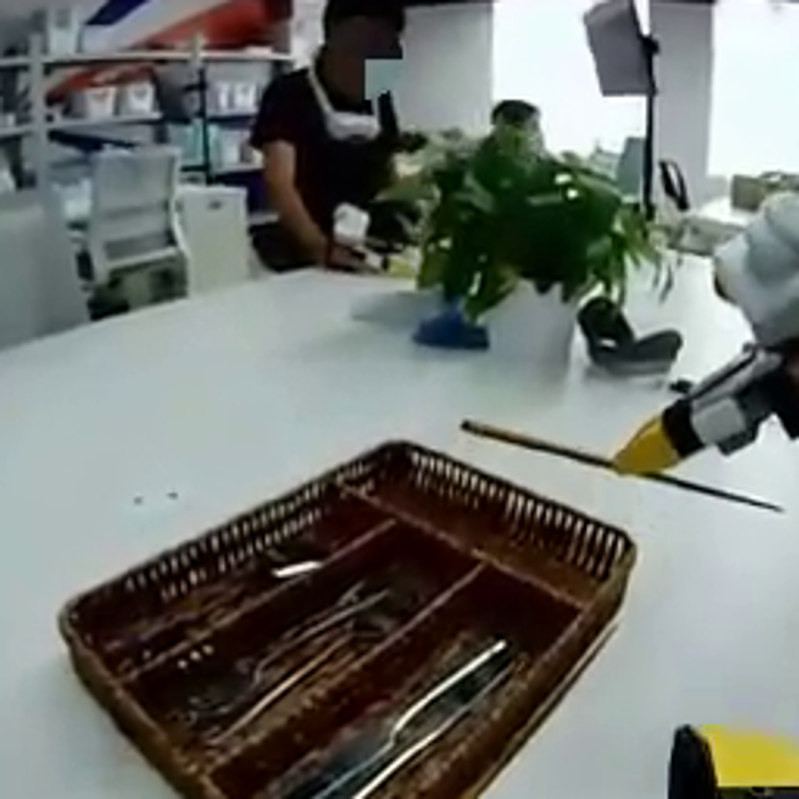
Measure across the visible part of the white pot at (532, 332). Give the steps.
Actual span ≈ 12.7 cm
Opposite edges: (485, 316), (571, 334)
Span in pixels = √((571 - 485)² + (334 - 316)²) = 88 px
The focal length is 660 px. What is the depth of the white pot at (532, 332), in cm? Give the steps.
Depth = focal length · actual span / span in pixels = 660 · 12.7 / 88 = 95.2 cm
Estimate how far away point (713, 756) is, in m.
0.08
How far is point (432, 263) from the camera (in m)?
0.90
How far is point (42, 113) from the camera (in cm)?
386.0
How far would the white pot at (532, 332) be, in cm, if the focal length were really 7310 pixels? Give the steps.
Depth = focal length · actual span / span in pixels = 7310 · 12.7 / 88 = 1055.0 cm
